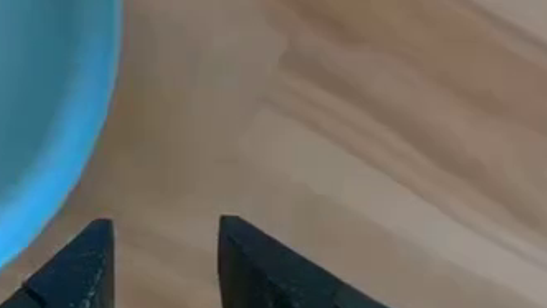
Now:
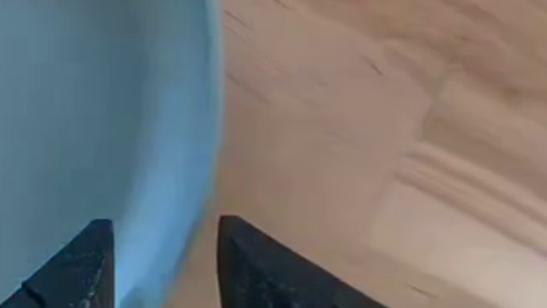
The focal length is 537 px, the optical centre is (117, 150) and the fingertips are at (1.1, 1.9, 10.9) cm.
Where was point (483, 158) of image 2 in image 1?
[330, 89]
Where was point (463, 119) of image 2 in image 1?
[315, 57]
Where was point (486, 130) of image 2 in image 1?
[332, 67]
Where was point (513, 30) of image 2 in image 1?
out of view
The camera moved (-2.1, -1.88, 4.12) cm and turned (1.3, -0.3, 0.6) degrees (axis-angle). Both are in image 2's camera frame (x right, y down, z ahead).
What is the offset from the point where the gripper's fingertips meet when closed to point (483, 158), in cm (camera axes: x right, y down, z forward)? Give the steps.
In image 1: (330, 89)
Lens distortion: small
With the camera's turn undone = (330, 89) rotated by (-1.3, 0.3, -0.6) degrees = (332, 99)
Shift in x = 332 - 483 = -151 px
Pixels from centre = 332 - 117 = 215 px
Depth = (focal length * move right - pixels from centre * move ahead) / shift = (537 * (-2.1) - 215 * 4.12) / (-151) = (-1127.7 - 885.8) / (-151) = -2013.5 / (-151) = 13.3 cm
Right of the camera = (x - centre x) * depth / focal length = (483 - 117) * 13.3 / 537 = 9.1 cm
Down from the camera = (y - centre y) * depth / focal length = (158 - 150) * 13.3 / 537 = 0.2 cm
Offset = (right, down, depth) - fingertips = (9.1, 0.2, 13.3) - (1.1, 1.9, 10.9) = (8.0, -1.7, 2.4) cm
If I closed now, would that point be between the fingertips? no
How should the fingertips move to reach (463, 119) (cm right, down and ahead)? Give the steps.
In image 1: (315, 57)
Lens distortion: small
With the camera's turn undone = (315, 57) rotated by (-1.3, 0.3, -0.6) degrees = (317, 67)
Shift in x = 317 - 463 = -146 px
Pixels from centre = 317 - 117 = 200 px
Depth = (focal length * move right - pixels from centre * move ahead) / shift = (537 * (-2.1) - 200 * 4.12) / (-146) = (-1127.7 - 824) / (-146) = -1951.7 / (-146) = 13.4 cm
Right of the camera = (x - centre x) * depth / focal length = (463 - 117) * 13.4 / 537 = 8.6 cm
Down from the camera = (y - centre y) * depth / focal length = (119 - 150) * 13.4 / 537 = -0.8 cm
Offset = (right, down, depth) - fingertips = (8.6, -0.8, 13.4) - (1.1, 1.9, 10.9) = (7.5, -2.7, 2.5) cm
If I closed now, would that point be between the fingertips? no
